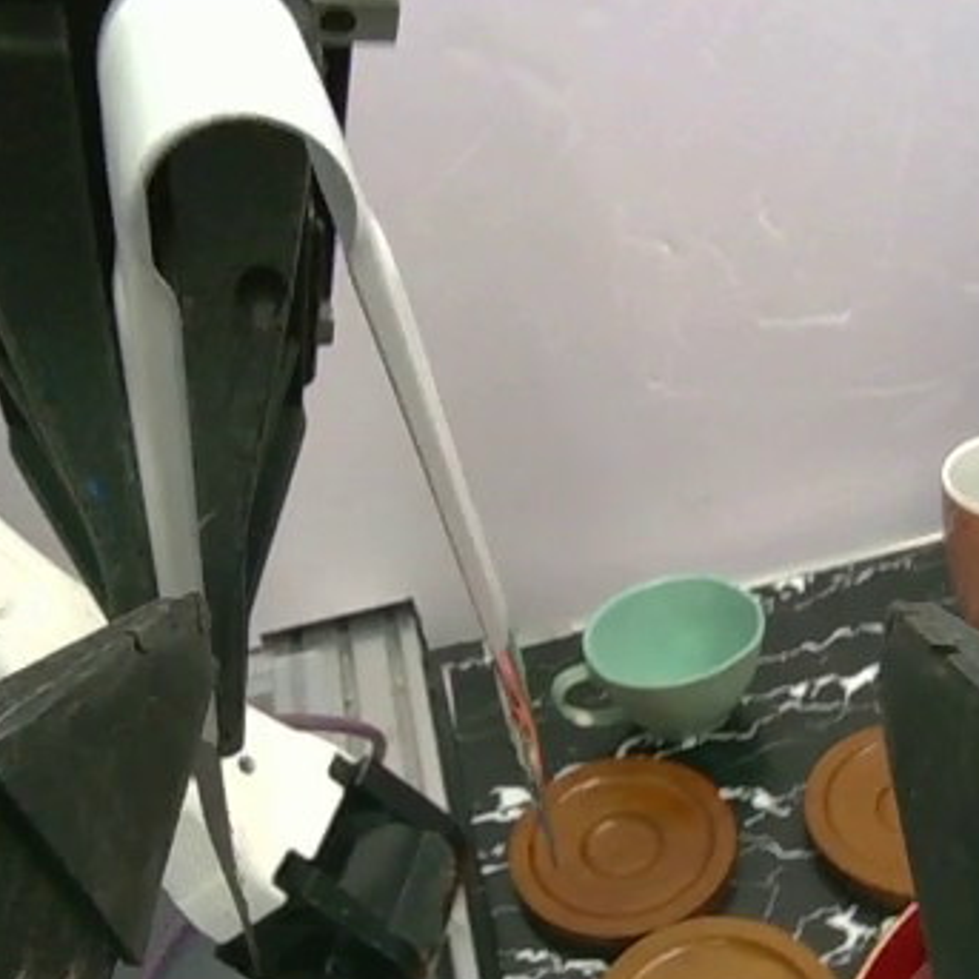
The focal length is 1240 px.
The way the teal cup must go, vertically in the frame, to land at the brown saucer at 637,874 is down.
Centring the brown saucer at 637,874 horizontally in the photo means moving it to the left.
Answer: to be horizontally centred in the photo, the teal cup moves left.
